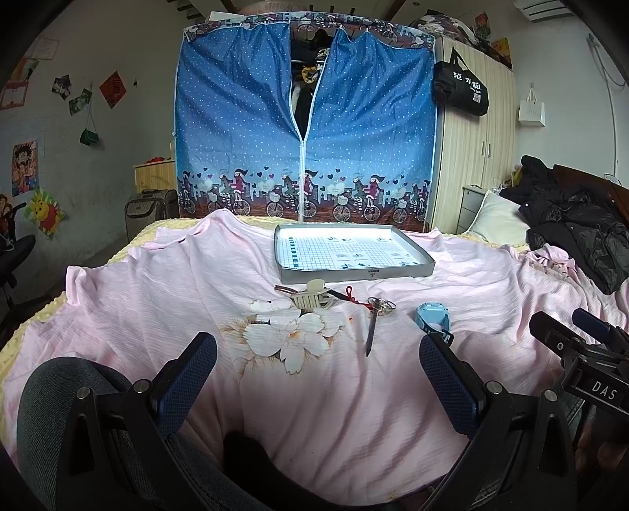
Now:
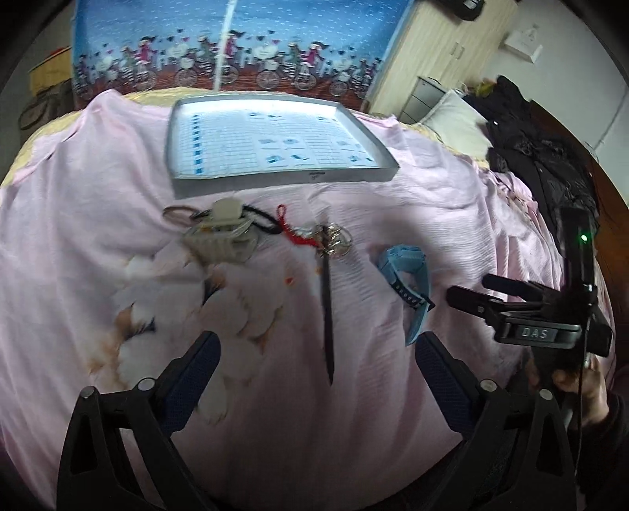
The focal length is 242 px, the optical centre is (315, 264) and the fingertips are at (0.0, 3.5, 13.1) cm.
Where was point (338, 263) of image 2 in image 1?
[384, 315]
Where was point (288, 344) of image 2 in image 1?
[346, 345]
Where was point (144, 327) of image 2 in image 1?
[264, 321]
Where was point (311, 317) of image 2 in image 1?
[362, 336]
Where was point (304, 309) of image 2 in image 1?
[358, 332]
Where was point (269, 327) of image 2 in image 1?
[335, 333]
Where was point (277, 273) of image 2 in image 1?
[343, 314]
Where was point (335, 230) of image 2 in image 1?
[384, 301]
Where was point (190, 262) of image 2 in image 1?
[293, 307]
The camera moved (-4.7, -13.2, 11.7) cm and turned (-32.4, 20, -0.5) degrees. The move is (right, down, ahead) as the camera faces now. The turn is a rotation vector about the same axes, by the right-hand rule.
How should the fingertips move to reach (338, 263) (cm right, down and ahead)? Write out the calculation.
In image 1: (384, 315)
Lens distortion: small
Without the rotation = (384, 315) rotated by (32.4, -20, 0.5) degrees = (297, 173)
Shift in y = 173 - 263 = -90 px
Pixels from centre = 173 - 264 = -91 px
Depth = (focal length × move down - pixels from centre × move ahead) / shift = (242 × (-13.2) - (-91) × 11.7) / (-90) = (-3194.4 - (-1064.7)) / (-90) = -2129.7 / (-90) = 23.7 cm
Right of the camera = (x - centre x) × depth / focal length = (338 - 315) × 23.7 / 242 = 2.3 cm
Down from the camera = (y - centre y) × depth / focal length = (263 - 264) × 23.7 / 242 = -0.1 cm
Offset = (right, down, depth) - fingertips = (2.3, -0.1, 23.7) - (0.0, 3.5, 13.1) = (2.3, -3.6, 10.6) cm
Is that point where the fingertips would close? no
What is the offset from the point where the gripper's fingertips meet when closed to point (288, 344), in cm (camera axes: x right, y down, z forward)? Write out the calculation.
In image 1: (346, 345)
Lens distortion: small
Without the rotation = (346, 345) rotated by (32.4, -20, 0.5) degrees = (258, 203)
Shift in y = 203 - 344 = -141 px
Pixels from centre = 203 - 264 = -61 px
Depth = (focal length × move down - pixels from centre × move ahead) / shift = (242 × (-13.2) - (-61) × 11.7) / (-141) = (-3194.4 - (-713.7)) / (-141) = -2480.7 / (-141) = 17.6 cm
Right of the camera ≈ -2.1 cm
Down from the camera ≈ 6.0 cm
Offset = (right, down, depth) - fingertips = (-2.1, 6.0, 17.6) - (0.0, 3.5, 13.1) = (-2.1, 2.5, 4.5) cm
Is that point where the fingertips would close? no
